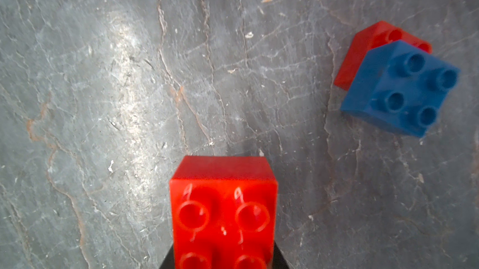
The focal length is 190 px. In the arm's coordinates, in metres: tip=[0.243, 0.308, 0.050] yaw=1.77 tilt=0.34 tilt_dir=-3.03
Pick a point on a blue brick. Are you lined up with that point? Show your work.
Blue brick: at (403, 83)
Where the gripper would land: (222, 245)
Gap right in the picture ≈ 0.081 m
Gap up in the picture ≈ 0.076 m
Picture right, in the arm's axes = (cos(yaw), sin(yaw)) = (cos(1.77), sin(1.77)) = (-0.198, 0.980)
Picture up, in the arm's axes = (-sin(yaw), cos(yaw)) = (-0.980, -0.198)
Move = gap right × picture right + gap up × picture up = 0.081 × (-0.198, 0.980) + 0.076 × (-0.980, -0.198) = (-0.091, 0.064) m
New position = tip + move = (0.243, 0.308) + (-0.091, 0.064) = (0.152, 0.372) m
Length of the move = √((-0.091)² + 0.064²) = 0.111 m
Lined up (within 0.02 m)? 0.111 ≥ 0.02, so no
